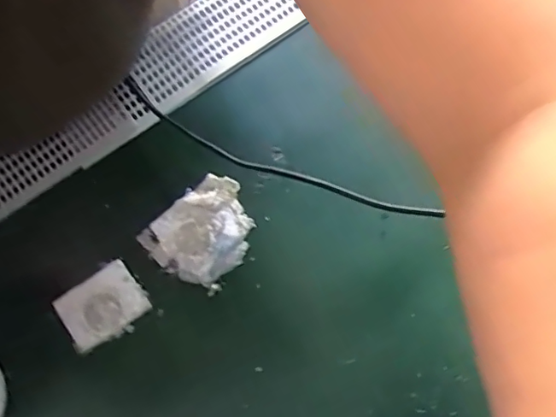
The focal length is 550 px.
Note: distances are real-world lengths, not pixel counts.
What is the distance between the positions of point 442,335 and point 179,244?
16.4cm

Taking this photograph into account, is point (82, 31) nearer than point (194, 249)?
Yes

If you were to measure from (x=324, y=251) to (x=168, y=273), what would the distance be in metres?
0.095

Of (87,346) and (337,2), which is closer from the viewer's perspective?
(337,2)

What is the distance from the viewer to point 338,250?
13.17 inches

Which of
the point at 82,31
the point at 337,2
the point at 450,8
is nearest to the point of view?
the point at 450,8

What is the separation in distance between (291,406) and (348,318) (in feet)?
0.197

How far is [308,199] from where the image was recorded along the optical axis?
34.0 cm

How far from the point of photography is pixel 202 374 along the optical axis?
0.316 m

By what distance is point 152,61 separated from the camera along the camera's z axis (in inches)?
14.10

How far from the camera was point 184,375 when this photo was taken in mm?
316

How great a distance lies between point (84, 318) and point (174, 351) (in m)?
0.056

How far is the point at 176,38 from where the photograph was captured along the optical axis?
361 millimetres

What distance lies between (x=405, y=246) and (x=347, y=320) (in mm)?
57

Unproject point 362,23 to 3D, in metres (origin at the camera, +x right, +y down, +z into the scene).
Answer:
(0.029, -0.064, 0.187)

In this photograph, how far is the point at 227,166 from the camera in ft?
1.121

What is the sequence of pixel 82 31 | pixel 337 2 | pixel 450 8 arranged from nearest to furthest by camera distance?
pixel 450 8
pixel 337 2
pixel 82 31

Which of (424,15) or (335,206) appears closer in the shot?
(424,15)

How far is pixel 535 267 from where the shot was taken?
0.148 m

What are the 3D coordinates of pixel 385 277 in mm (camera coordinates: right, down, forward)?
(65, 42, 329)

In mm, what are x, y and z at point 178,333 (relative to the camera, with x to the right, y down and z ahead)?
(-58, 73, 322)

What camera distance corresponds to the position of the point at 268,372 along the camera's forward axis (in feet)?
1.037
